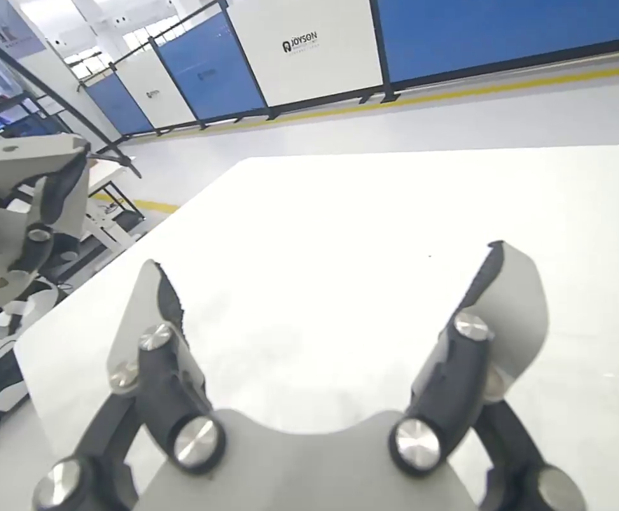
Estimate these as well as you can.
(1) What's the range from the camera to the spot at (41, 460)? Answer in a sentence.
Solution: From the look of it, the spot at (41, 460) is 1174 millimetres from the camera.
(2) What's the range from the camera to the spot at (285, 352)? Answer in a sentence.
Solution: From the look of it, the spot at (285, 352) is 301 millimetres from the camera.
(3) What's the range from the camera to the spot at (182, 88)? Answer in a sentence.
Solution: From the look of it, the spot at (182, 88) is 3146 millimetres from the camera.
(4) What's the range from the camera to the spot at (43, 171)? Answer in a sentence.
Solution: From the look of it, the spot at (43, 171) is 154 millimetres from the camera.
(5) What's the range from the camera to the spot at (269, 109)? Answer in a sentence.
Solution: From the look of it, the spot at (269, 109) is 2736 millimetres from the camera.
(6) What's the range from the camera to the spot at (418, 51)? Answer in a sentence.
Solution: From the look of it, the spot at (418, 51) is 1719 millimetres from the camera.
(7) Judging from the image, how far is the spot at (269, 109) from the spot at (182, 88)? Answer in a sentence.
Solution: The Euclidean distance from the spot at (269, 109) to the spot at (182, 88) measures 1150 millimetres.
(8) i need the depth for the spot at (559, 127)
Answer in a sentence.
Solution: Relative to the camera, the spot at (559, 127) sits at a depth of 1158 millimetres.
